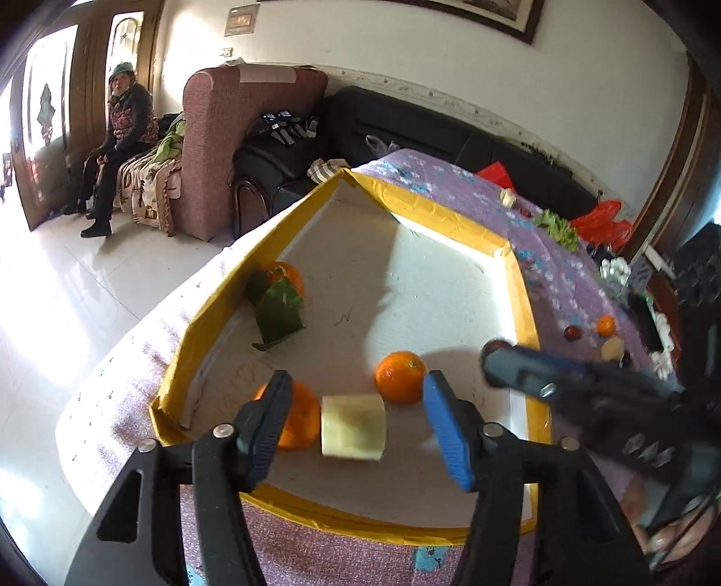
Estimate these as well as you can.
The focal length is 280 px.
- What's the camera depth reading for the surface at x=262, y=417? Report lengths in cm.
- Depth: 8.5 centimeters.
- I need to know which is nearer the camera, the surface at x=308, y=81 or the surface at x=356, y=519.
- It's the surface at x=356, y=519.
- Camera-to-surface at x=337, y=261 range? Report lengths in cm.
- Around 25.0 centimeters.
